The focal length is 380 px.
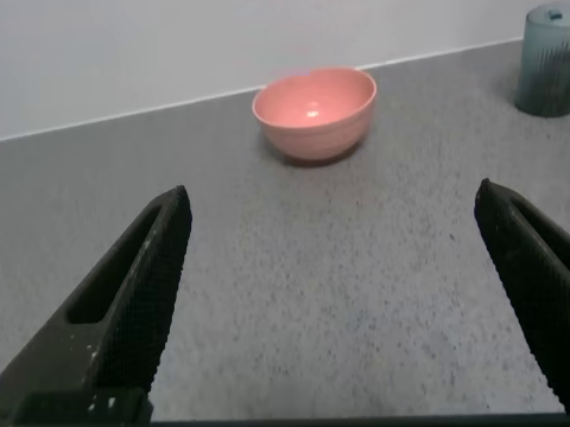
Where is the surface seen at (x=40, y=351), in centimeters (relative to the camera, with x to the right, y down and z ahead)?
(-4.4, 2.5, 7.1)

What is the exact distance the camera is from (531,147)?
0.41 meters

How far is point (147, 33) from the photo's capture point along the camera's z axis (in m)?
0.61

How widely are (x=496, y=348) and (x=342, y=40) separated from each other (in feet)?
1.71

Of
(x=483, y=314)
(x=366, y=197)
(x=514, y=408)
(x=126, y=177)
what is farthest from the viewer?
(x=126, y=177)

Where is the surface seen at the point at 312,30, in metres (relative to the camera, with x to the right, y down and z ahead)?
(0.045, -0.294, 0.610)

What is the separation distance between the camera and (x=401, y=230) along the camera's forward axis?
1.199ft

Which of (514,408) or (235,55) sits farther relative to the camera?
(235,55)

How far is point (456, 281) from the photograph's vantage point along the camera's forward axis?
31.2 centimetres

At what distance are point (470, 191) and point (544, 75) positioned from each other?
0.17 m

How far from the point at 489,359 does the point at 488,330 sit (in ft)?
0.08

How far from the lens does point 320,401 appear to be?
0.27 meters

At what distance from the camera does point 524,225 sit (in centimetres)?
9.0

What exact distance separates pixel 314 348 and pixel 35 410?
255 mm

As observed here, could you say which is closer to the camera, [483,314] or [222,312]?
[483,314]

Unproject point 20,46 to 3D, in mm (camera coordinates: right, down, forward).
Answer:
(-420, -266, 624)

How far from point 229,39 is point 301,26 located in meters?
0.12

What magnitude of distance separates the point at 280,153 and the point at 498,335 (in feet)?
1.08

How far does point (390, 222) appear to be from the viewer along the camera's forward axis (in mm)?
377

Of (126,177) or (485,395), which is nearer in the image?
(485,395)

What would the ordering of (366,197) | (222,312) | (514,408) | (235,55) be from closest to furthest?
1. (514,408)
2. (222,312)
3. (366,197)
4. (235,55)

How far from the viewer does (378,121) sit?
518 mm

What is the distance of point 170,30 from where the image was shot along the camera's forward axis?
61.0 cm
